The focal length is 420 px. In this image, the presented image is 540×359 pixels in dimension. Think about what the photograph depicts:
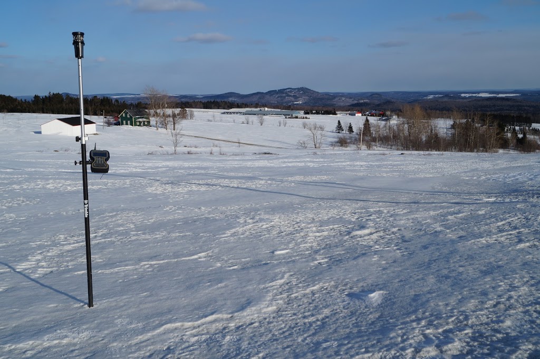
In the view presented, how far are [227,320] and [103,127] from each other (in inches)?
2909

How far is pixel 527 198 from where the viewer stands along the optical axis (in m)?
14.6

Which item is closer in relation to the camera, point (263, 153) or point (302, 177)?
point (302, 177)

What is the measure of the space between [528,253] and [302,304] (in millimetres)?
5221

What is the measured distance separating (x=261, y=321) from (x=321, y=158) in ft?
103

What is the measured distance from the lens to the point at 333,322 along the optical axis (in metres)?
5.99

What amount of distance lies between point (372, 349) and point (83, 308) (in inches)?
176

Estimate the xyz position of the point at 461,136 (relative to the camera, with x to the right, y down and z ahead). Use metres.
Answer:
(32.08, -7.19, 70.19)

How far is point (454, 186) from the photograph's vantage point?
18719 millimetres

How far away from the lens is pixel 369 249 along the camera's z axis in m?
9.41

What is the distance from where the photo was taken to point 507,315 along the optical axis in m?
5.92

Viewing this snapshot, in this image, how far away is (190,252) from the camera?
966cm

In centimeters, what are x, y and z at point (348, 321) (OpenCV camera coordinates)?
(112, 203, 600)

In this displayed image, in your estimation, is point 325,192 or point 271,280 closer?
point 271,280

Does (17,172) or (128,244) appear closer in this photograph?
(128,244)

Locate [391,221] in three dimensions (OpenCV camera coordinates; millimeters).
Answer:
(3472, 1212, 11977)

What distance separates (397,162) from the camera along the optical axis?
32.2 meters

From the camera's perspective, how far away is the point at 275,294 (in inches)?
278

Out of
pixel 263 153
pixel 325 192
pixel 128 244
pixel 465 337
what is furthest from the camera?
pixel 263 153

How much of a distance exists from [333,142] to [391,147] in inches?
379

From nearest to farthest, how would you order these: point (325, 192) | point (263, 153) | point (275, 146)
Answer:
point (325, 192) < point (263, 153) < point (275, 146)

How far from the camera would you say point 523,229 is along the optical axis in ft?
34.4

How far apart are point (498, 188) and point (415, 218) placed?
7589 millimetres
